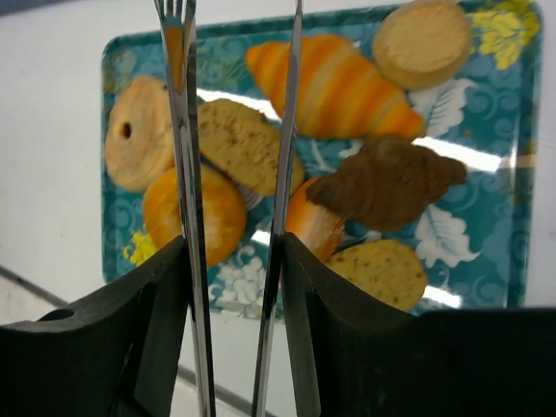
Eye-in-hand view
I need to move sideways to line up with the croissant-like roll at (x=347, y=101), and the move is seventy-seven millimetres to the right.
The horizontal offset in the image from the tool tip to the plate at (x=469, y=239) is one hundred seventy-six millimetres to the right.
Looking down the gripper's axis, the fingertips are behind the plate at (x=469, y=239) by seventy-six millimetres.
